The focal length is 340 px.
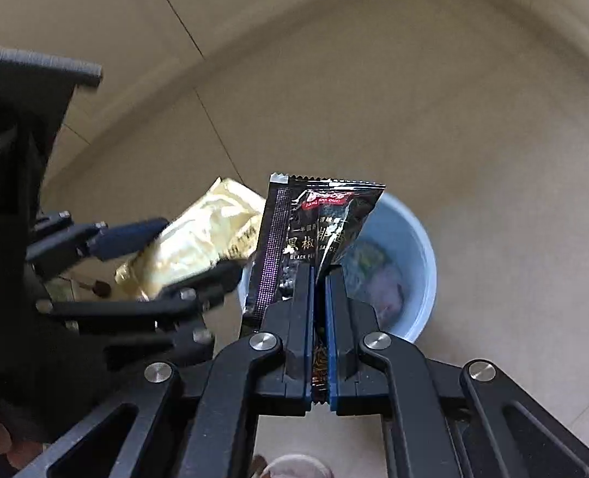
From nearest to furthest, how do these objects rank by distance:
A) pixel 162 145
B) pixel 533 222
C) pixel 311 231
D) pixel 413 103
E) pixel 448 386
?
1. pixel 448 386
2. pixel 311 231
3. pixel 533 222
4. pixel 413 103
5. pixel 162 145

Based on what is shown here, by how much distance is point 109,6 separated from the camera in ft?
1.751

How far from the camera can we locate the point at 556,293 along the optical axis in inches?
18.59

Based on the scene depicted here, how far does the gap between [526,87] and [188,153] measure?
83.8cm

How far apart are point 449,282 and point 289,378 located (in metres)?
0.537

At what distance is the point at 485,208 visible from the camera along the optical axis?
1.824 ft

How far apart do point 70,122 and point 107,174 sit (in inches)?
7.56

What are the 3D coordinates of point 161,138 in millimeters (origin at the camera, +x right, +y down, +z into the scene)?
(-357, -255, 817)

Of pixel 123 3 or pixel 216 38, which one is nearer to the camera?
pixel 123 3

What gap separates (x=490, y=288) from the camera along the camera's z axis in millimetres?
518

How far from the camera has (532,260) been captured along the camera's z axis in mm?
503

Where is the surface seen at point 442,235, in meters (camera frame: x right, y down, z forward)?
(0.266, -0.001, 0.568)

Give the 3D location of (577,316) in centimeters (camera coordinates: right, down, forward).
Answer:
(50.9, 16.7, 44.7)

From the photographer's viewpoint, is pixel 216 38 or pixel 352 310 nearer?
pixel 352 310

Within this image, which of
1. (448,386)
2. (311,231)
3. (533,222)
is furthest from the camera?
(533,222)

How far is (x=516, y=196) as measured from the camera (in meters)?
0.543

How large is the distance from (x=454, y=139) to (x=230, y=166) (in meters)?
0.489

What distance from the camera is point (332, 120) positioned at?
700 millimetres

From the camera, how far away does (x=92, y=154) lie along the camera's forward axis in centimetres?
86.5

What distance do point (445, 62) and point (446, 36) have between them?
0.101m

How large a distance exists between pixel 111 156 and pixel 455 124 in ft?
2.950

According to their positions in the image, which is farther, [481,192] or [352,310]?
[481,192]

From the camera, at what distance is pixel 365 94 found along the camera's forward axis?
0.696 meters
